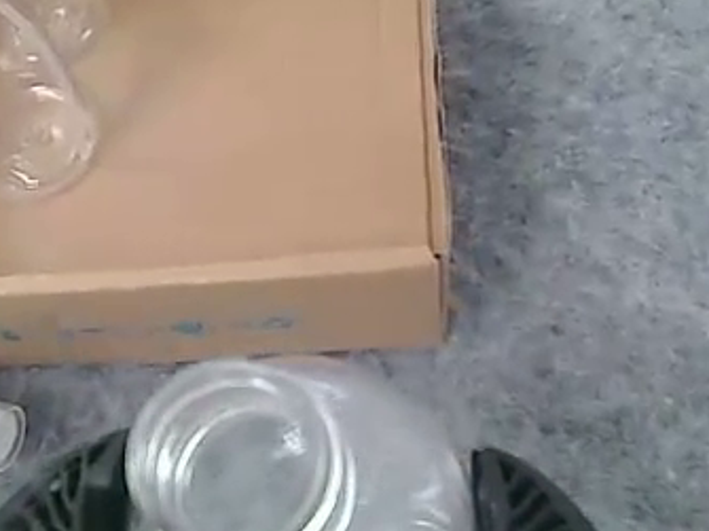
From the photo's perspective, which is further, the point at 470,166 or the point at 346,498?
the point at 470,166

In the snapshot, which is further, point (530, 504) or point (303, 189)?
point (303, 189)

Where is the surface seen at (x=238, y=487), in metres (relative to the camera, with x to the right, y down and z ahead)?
(-0.015, 0.029, 0.123)

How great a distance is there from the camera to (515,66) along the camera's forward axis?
14.38 inches

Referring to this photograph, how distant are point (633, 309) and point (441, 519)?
0.21m

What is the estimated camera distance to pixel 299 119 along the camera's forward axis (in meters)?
0.36

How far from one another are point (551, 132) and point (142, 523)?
0.858ft

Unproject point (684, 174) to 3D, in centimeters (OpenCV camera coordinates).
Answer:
(11.3, -3.1, 33.8)

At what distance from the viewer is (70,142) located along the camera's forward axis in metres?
0.36

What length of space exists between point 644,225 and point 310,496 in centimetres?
23.9

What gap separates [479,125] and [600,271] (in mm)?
71

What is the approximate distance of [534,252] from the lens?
332 millimetres

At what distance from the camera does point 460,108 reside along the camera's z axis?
360mm

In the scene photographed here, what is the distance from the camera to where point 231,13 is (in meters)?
0.38

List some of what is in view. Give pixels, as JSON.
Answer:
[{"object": "open-necked clear bottle", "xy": [271, 515]}]

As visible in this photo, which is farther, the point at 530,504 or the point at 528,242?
the point at 528,242

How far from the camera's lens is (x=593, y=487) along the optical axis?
0.966ft

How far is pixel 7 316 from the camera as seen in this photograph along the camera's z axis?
277 millimetres
